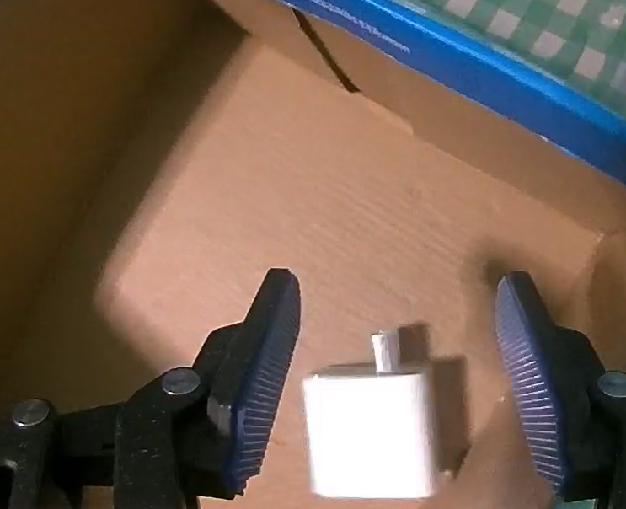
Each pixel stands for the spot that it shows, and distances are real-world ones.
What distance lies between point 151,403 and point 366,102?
17.3 centimetres

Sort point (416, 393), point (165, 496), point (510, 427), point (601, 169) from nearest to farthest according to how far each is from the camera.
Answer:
point (165, 496)
point (601, 169)
point (510, 427)
point (416, 393)

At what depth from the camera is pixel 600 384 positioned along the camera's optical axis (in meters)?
0.073

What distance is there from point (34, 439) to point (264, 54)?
0.206 m

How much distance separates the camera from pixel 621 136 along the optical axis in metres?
0.090

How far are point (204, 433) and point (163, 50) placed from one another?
0.693 feet

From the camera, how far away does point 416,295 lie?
21.0 centimetres

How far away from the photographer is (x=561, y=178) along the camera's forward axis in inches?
5.60

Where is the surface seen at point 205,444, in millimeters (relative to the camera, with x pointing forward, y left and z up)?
(77, 17, -30)

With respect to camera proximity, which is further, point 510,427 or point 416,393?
point 416,393

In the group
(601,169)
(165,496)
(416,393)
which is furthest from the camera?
(416,393)

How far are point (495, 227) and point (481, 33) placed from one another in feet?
1.426

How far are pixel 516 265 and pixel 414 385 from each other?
0.209 ft

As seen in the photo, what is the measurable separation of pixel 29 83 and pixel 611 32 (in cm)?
56.0

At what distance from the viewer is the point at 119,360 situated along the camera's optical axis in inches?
9.87

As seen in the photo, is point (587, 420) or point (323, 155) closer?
point (587, 420)

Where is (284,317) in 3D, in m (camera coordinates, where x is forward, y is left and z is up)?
(0.106, 0.006, -0.013)

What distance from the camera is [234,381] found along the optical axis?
0.277 ft

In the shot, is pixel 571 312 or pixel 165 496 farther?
pixel 571 312

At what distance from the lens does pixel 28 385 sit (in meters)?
0.270

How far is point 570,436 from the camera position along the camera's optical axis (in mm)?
68

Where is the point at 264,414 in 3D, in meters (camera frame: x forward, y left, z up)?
(0.090, 0.009, -0.029)

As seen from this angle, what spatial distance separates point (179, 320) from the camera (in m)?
0.241
